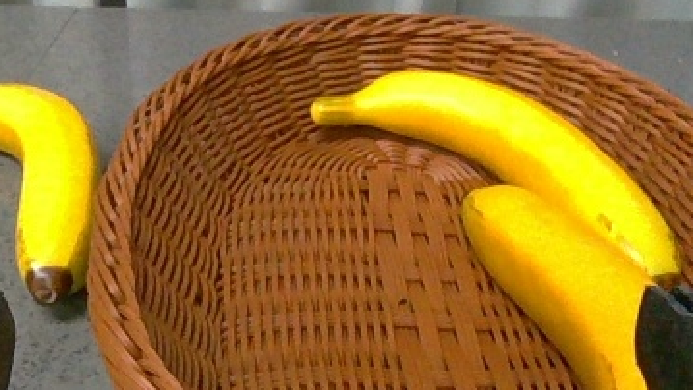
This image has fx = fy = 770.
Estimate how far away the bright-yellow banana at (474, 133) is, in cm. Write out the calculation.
Actual size: about 15.8 cm
Endpoints: (368, 85), (665, 220)
Apparent size = sqrt((665 - 368)^2 + (220 - 85)^2) = 326 px
Distance from the camera = focal length * actual size / apparent size = 770 * 15.8 / 326 = 37.3 cm
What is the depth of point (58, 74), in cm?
53.0
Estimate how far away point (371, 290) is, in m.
0.323
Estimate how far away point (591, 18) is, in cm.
64.1
